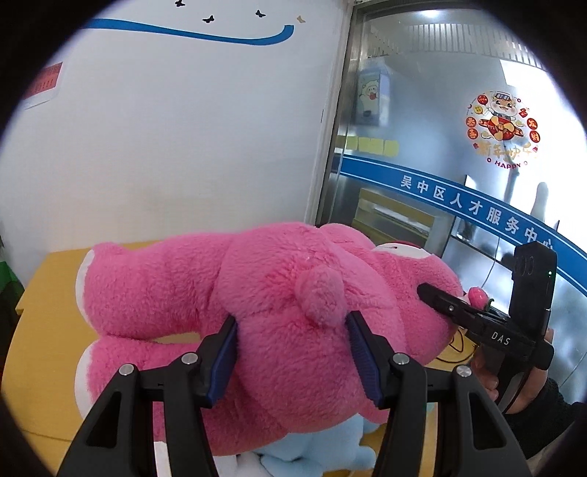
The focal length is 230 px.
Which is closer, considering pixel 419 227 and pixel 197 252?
pixel 197 252

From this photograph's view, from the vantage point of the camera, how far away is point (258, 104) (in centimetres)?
80.9

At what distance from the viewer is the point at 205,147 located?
790 mm

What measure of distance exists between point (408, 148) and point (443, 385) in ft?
3.163

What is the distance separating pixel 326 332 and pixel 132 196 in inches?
36.57

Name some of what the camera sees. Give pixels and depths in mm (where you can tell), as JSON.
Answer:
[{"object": "big pink plush bear", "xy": [279, 305], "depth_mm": 106}, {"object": "light blue plush", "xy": [312, 455]}]

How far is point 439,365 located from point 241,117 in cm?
111.7

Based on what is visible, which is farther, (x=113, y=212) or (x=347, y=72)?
(x=347, y=72)

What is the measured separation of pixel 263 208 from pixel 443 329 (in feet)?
3.198

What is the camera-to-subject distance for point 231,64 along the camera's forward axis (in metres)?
0.658

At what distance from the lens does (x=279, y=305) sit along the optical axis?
10.6 centimetres

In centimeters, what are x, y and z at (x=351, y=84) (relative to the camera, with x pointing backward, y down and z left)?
(-91.8, -88.4, -30.3)

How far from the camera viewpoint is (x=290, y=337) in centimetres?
10.1

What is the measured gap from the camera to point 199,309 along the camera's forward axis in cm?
12.3

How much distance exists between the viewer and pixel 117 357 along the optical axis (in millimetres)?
97

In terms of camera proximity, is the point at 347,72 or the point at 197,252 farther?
the point at 347,72

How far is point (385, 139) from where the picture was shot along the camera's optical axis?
34.28 inches

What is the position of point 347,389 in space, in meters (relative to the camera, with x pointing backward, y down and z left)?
(-0.098, 0.071, -0.027)
